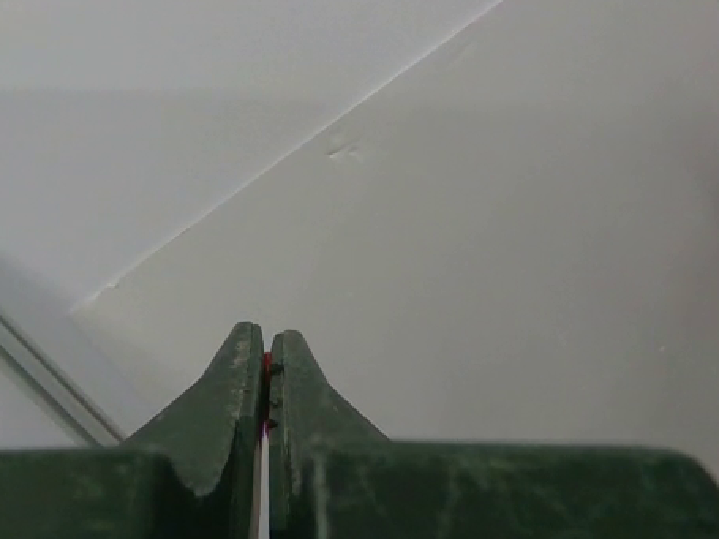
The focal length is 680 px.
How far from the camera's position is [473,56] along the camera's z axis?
0.56 metres

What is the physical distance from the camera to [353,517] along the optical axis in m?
0.03

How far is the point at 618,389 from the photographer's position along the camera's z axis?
26.90 inches

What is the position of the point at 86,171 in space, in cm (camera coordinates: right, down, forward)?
(-24.0, -8.6, 57.2)

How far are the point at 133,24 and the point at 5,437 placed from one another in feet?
1.26

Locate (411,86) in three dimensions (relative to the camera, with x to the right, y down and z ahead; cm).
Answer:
(4.1, -15.0, 56.5)

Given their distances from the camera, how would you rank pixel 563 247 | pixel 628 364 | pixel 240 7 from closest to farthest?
pixel 240 7
pixel 563 247
pixel 628 364

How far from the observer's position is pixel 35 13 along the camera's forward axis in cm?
52.0

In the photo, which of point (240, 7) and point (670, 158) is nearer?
point (240, 7)

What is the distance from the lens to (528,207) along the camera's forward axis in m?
0.61

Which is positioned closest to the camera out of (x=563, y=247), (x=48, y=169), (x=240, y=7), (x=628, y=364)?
(x=240, y=7)

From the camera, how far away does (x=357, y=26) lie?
54.4cm

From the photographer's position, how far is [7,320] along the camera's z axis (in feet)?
2.03

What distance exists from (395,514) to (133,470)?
0.045 feet

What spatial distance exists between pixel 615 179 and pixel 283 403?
1.850ft

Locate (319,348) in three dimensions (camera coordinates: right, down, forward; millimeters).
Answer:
(-39, 75, 651)

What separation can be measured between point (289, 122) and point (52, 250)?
0.812 ft

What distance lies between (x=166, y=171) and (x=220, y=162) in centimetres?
4.8

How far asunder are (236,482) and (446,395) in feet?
2.04

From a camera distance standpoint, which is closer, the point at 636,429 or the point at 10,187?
the point at 10,187

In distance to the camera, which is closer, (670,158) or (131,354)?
(670,158)

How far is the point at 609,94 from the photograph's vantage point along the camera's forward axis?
1.893 feet

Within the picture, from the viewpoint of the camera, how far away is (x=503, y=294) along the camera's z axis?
641 mm
